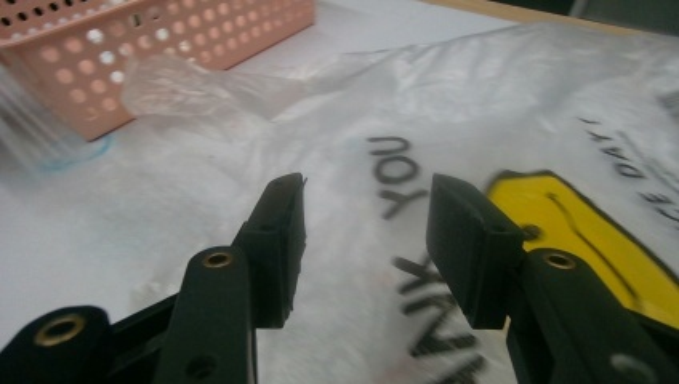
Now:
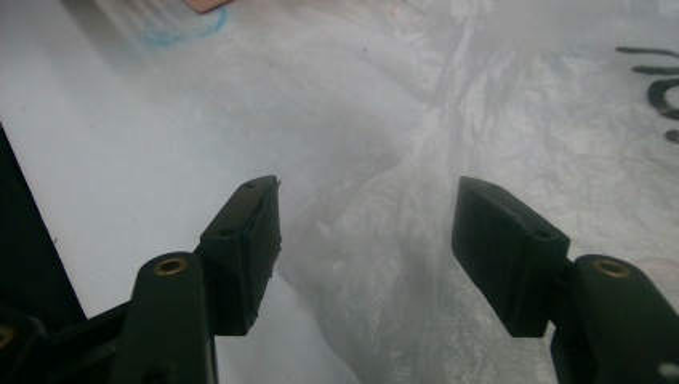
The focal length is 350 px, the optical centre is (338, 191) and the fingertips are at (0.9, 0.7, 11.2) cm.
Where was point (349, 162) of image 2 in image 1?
[191, 239]
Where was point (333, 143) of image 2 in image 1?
[181, 227]
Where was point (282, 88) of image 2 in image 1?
[148, 192]
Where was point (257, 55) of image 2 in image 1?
[131, 169]
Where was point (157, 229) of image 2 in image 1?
[42, 310]
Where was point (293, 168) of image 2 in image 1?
[150, 250]
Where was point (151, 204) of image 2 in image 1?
[38, 292]
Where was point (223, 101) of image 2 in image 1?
[102, 208]
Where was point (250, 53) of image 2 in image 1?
[126, 168]
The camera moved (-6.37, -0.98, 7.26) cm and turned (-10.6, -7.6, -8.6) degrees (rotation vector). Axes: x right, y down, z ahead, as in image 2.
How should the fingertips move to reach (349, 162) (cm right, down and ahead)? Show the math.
In image 1: (191, 239)
Lens distortion: small
With the camera's turn undone = (191, 239) rotated by (10.6, 7.6, 8.6) degrees = (243, 155)
Disparity in x = 243 - 349 = -106 px
Pixels from centre = 243 - 338 = -95 px
Depth = (focal length * move right - pixels from centre * move ahead) / disparity = (350 * (-6.37) - (-95) * 7.26) / (-106) = (-2229.5 - (-689.7)) / (-106) = -1539.8 / (-106) = 14.5 cm
Right of the camera = (x - centre x) * depth / focal length = (349 - 338) * 14.5 / 350 = 0.5 cm
Down from the camera = (y - centre y) * depth / focal length = (162 - 191) * 14.5 / 350 = -1.2 cm
From the fingertips = (right, down, depth) - fingertips = (0.5, -1.2, 14.5) - (0.9, 0.7, 11.2) = (-0.4, -1.9, 3.3) cm
Would closing now pinch that exact spot? no
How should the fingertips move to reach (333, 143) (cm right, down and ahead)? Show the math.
In image 1: (181, 227)
Lens distortion: small
With the camera's turn undone = (181, 227) rotated by (10.6, 7.6, 8.6) degrees = (235, 143)
Disparity in x = 235 - 333 = -98 px
Pixels from centre = 235 - 338 = -103 px
Depth = (focal length * move right - pixels from centre * move ahead) / disparity = (350 * (-6.37) - (-103) * 7.26) / (-98) = (-2229.5 - (-747.78)) / (-98) = -1481.72 / (-98) = 15.1 cm
Right of the camera = (x - centre x) * depth / focal length = (333 - 338) * 15.1 / 350 = -0.2 cm
Down from the camera = (y - centre y) * depth / focal length = (143 - 191) * 15.1 / 350 = -2.1 cm
From the fingertips = (right, down, depth) - fingertips = (-0.2, -2.1, 15.1) - (0.9, 0.7, 11.2) = (-1.1, -2.8, 3.9) cm
Would closing now pinch that exact spot? no
